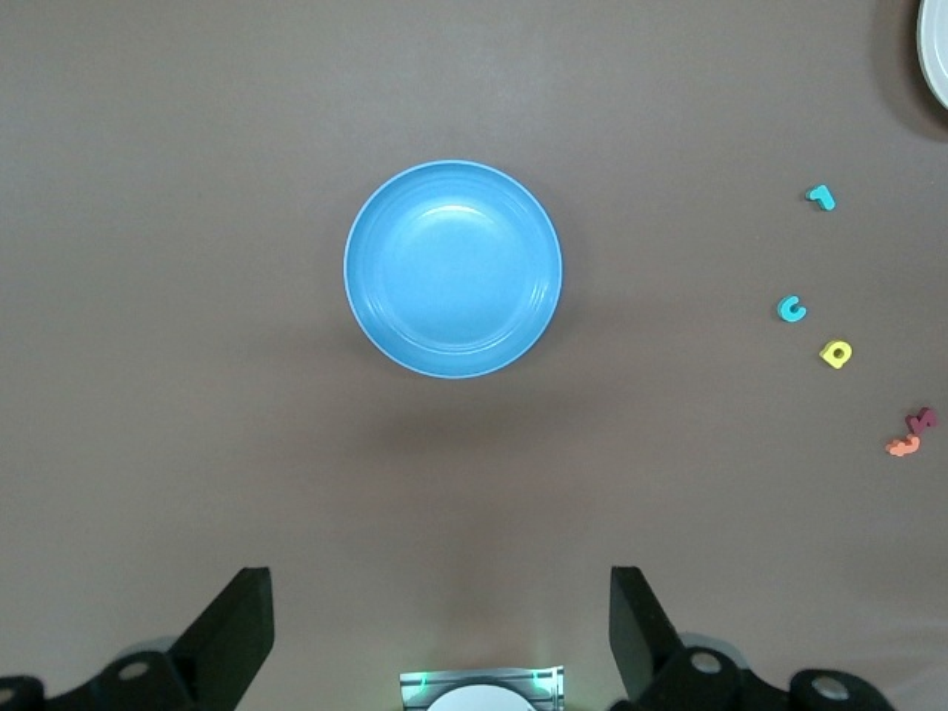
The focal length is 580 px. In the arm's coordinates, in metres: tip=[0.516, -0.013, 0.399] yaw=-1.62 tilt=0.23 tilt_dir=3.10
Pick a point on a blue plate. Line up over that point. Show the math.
Blue plate: at (454, 268)
Where the gripper would land: (465, 297)
Gap right in the picture ≈ -0.010 m
Gap up in the picture ≈ 0.028 m
Picture right, in the arm's axes = (cos(yaw), sin(yaw)) = (cos(-1.62), sin(-1.62)) = (-0.049, -0.999)
Picture up, in the arm's axes = (-sin(yaw), cos(yaw)) = (0.999, -0.049)
Move = gap right × picture right + gap up × picture up = -0.010 × (-0.049, -0.999) + 0.028 × (0.999, -0.049) = (0.028, 0.009) m
New position = tip + move = (0.516, -0.013) + (0.028, 0.009) = (0.544, -0.004) m
Distance to move = √(0.028² + 0.009²) = 0.029 m
Lined up already (within 0.02 m)? 0.029 ≥ 0.02, so no
